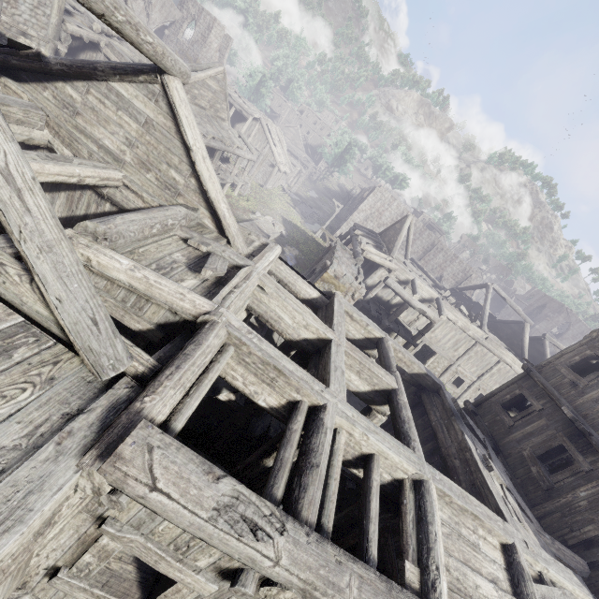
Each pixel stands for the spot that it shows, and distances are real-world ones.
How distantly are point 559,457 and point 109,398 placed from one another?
18.2 meters

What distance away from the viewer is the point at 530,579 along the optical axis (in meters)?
4.96

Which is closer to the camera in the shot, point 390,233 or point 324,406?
point 324,406

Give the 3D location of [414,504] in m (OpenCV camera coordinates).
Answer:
(1.86, 3.31, 4.85)

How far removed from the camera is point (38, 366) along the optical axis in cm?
308

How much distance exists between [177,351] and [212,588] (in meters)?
2.62

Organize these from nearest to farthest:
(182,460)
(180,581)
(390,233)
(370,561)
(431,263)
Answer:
(182,460) → (180,581) → (370,561) → (390,233) → (431,263)

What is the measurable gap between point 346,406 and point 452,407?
213 inches

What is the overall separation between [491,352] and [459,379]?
6998mm

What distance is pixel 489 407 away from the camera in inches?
491

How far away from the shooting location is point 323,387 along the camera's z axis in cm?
504

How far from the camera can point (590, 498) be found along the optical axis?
26.9ft

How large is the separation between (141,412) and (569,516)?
1153 cm

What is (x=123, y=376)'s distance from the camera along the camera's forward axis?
11.9ft

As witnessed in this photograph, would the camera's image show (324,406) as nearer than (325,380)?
Yes

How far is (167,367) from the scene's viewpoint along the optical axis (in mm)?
3660

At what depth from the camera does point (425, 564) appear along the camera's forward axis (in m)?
4.16

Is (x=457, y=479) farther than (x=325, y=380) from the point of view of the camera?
Yes

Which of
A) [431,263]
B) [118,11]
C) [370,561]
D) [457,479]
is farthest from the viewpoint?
[431,263]

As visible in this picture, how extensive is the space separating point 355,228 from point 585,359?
1920 centimetres

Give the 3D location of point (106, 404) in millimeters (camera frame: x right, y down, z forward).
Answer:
(-2010, 1095, 3115)

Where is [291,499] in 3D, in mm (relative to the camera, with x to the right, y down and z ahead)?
(-96, 2419, 3625)

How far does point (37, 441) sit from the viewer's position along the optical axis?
104 inches
